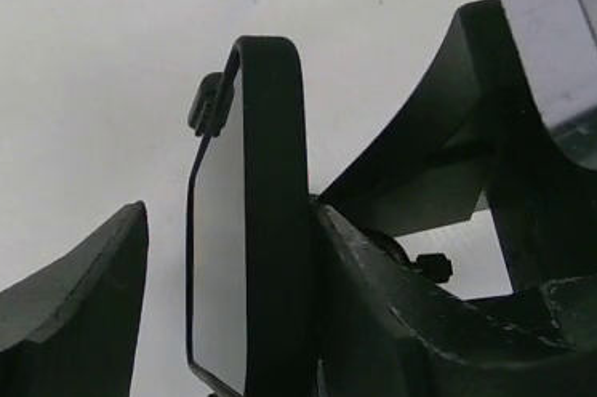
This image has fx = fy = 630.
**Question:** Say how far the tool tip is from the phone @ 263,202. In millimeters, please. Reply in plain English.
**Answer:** The distance separating the phone @ 263,202 from the fingertips is 22mm.

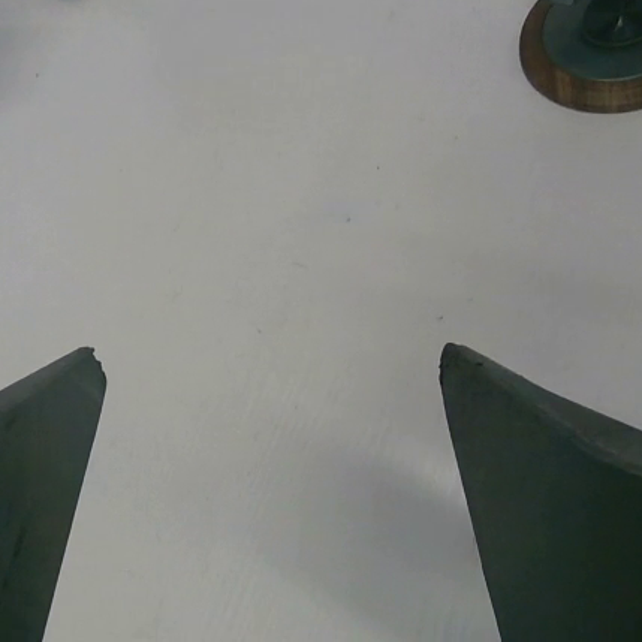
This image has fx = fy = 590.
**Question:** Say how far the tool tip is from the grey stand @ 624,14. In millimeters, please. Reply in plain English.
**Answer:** The distance separating the grey stand @ 624,14 from the fingertips is 267mm.

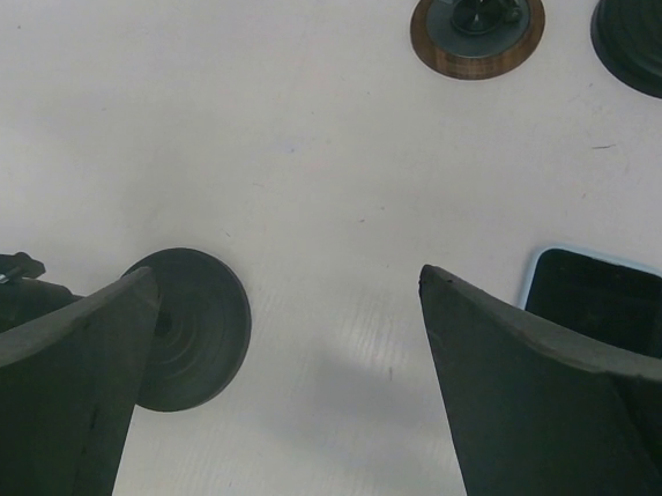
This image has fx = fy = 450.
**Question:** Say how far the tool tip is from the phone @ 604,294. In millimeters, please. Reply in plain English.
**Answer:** The distance separating the phone @ 604,294 from the fingertips is 208mm.

